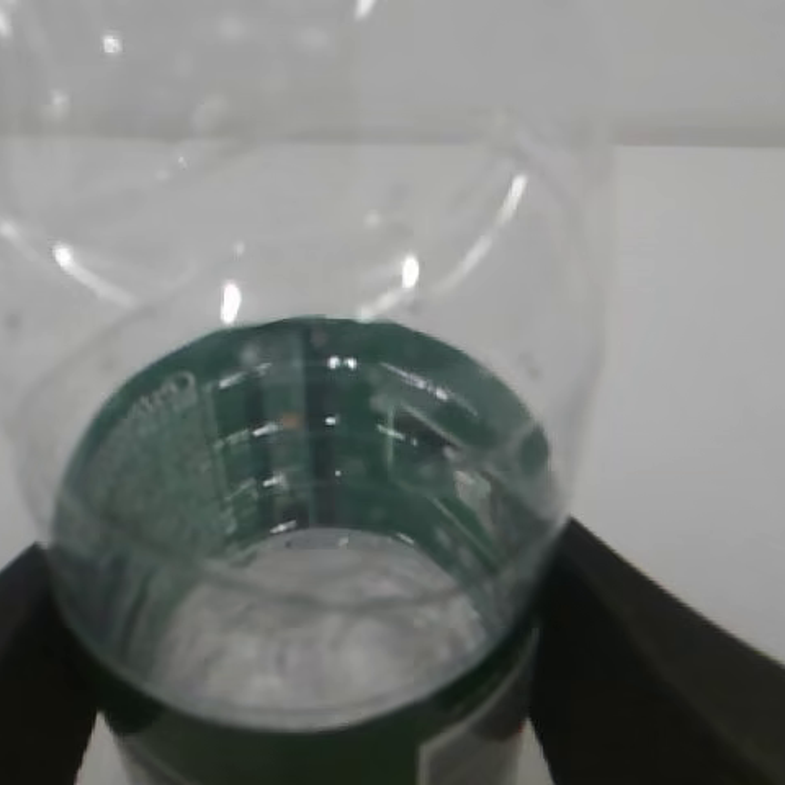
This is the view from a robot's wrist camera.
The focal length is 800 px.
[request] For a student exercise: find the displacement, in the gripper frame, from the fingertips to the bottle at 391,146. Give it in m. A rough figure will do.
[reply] 0.04 to the right, 0.01 up, 0.27 forward
